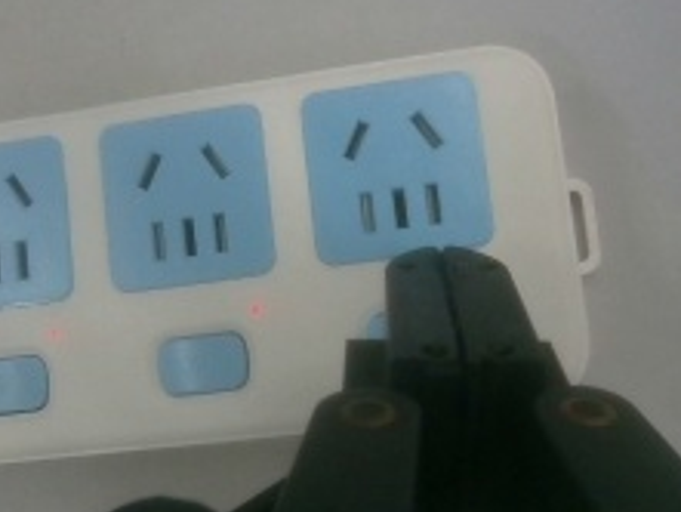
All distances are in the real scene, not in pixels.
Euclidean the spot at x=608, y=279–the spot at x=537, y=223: 4 centimetres.
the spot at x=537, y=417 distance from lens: 7 centimetres.
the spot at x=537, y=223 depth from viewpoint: 12 centimetres.
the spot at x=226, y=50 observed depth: 17 centimetres.
